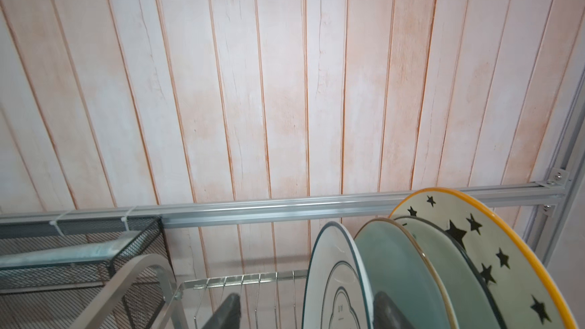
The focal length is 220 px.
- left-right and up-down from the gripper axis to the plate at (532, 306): right by 12.9cm / down by 3.2cm
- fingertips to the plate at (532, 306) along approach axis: 2.3cm
